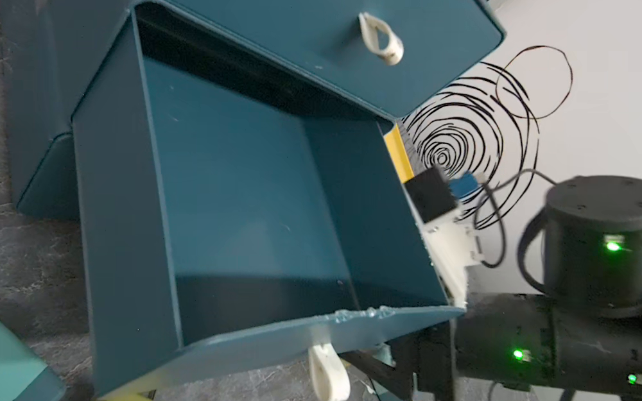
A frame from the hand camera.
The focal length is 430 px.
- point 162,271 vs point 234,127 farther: point 234,127
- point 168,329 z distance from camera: 11.6 cm
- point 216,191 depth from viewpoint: 23.7 cm
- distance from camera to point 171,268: 12.1 cm
